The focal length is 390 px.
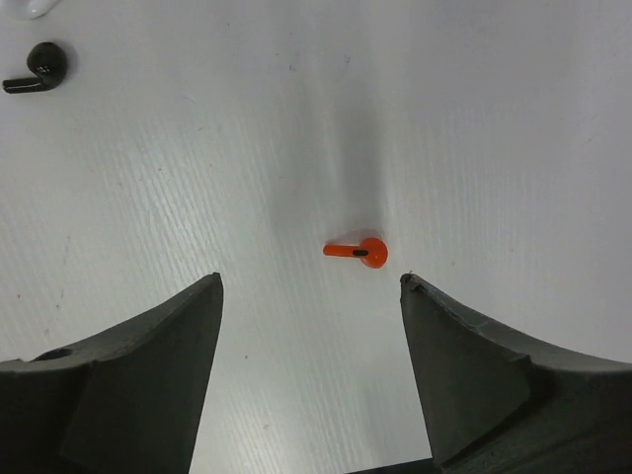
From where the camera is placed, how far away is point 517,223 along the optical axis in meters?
0.21

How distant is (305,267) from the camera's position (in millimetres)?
209

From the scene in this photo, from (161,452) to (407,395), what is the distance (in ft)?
0.60

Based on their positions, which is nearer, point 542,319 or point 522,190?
point 522,190

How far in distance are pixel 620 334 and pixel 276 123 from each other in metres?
0.24

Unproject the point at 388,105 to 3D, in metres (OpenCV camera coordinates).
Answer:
(0.035, -0.064, 0.184)

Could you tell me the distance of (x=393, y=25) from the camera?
0.567ft

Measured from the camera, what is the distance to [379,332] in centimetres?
22.4

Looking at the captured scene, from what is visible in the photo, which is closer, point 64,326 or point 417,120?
point 417,120

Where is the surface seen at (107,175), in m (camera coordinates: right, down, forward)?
(-0.103, -0.031, 0.189)

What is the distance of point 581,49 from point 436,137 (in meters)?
0.08

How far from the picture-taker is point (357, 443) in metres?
0.25

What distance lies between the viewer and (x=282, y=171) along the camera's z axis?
7.56 inches

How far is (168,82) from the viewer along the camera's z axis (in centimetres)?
17.7

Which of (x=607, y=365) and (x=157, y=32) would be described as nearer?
(x=607, y=365)

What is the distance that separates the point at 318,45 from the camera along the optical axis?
0.572ft

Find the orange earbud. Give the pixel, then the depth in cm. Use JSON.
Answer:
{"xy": [357, 252], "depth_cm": 19.9}

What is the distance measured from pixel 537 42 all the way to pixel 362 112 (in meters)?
0.09
